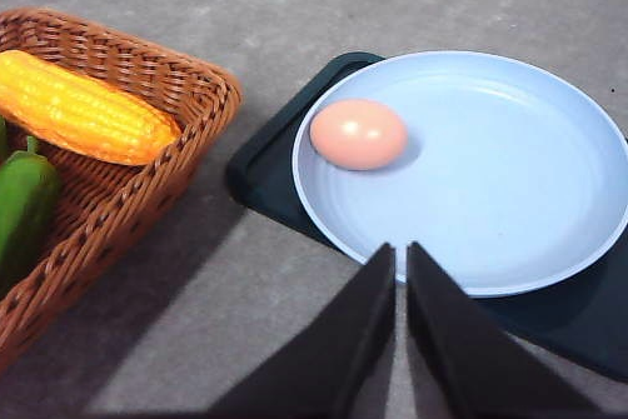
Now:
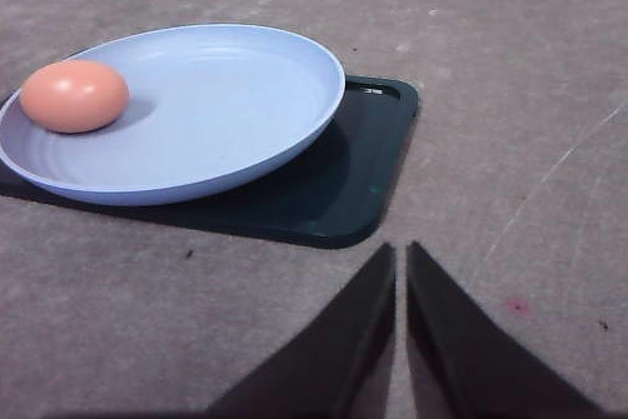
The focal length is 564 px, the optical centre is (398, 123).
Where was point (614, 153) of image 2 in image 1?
out of view
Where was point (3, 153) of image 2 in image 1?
[306, 203]
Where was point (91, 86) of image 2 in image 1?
[375, 131]
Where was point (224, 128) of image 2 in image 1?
[493, 190]
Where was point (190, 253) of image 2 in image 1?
hidden
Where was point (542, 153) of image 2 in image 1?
out of view
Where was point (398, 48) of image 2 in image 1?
out of view
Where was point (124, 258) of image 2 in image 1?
hidden
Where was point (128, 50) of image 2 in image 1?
[393, 72]
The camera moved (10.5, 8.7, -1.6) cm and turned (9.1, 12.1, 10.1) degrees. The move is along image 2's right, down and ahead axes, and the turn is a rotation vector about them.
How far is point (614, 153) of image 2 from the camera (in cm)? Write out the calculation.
Match in image 1: out of view, so can't triangulate
Depth by eye ≈ 35.5 cm
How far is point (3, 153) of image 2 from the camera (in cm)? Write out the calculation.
Match in image 1: (306, 203)
Lens distortion: small
With the camera's turn undone = (306, 203) rotated by (-9.1, -12.1, -10.1) degrees = (197, 333)
Shift in x = 197 − 3 = 194 px
Pixels from centre = 197 − 398 = -201 px
Depth = (focal length × move right − pixels from centre × move ahead) / shift = (564 × 10.5 − (-201) × (-1.6)) / 194 = (5922 − 321.6) / 194 = 5600.4 / 194 = 28.9 cm
